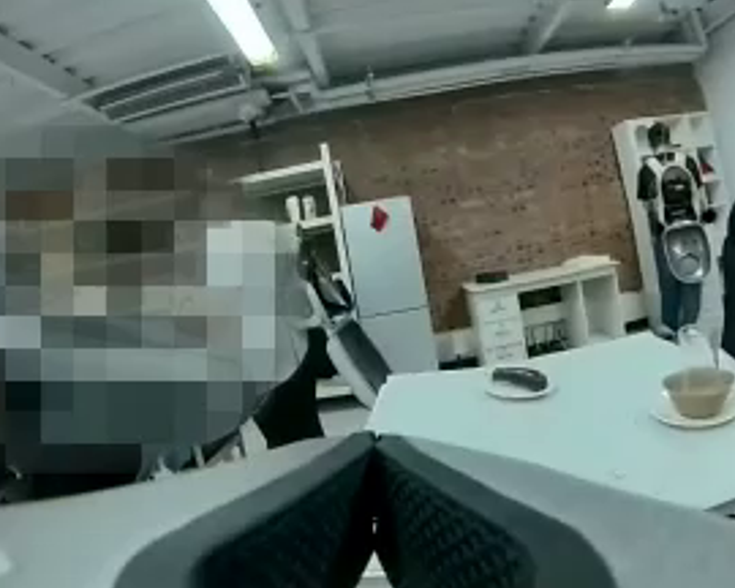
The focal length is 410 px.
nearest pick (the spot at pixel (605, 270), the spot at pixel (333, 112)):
the spot at pixel (605, 270)
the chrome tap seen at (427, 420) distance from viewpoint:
chrome tap not found
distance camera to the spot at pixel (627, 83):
324 centimetres
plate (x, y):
(504, 390)
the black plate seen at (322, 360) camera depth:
no black plate in this image
